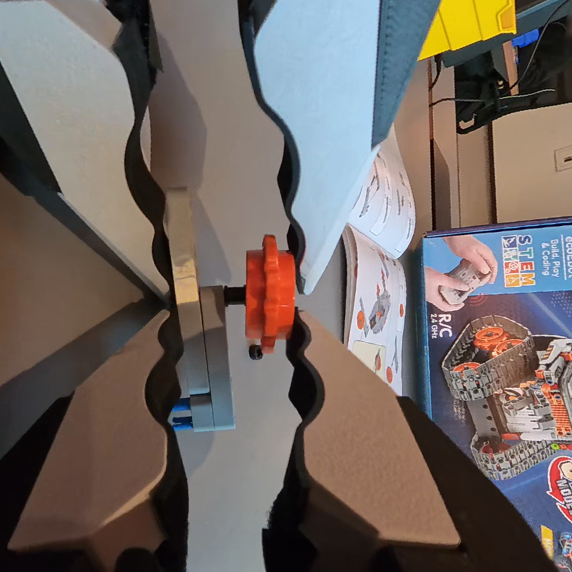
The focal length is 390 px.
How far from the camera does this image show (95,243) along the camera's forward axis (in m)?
0.130

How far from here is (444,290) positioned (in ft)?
1.297

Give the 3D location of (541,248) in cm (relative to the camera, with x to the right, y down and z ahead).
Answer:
(22.4, -2.8, 39.0)

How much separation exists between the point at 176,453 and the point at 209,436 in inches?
3.77

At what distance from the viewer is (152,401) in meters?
0.087

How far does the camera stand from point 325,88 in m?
0.093

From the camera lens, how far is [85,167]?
97 mm

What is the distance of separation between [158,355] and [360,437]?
5.5cm

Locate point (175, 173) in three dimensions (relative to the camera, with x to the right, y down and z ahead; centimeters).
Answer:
(-4.8, -4.5, 16.8)

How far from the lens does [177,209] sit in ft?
0.406

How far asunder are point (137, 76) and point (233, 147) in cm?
12.0

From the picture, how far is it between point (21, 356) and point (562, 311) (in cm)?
41.6

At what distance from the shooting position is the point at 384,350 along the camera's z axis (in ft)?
1.127

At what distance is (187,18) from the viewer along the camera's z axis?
0.626ft

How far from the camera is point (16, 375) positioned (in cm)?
10.1

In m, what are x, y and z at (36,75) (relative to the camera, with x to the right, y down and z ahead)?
(-0.052, -0.042, 0.082)
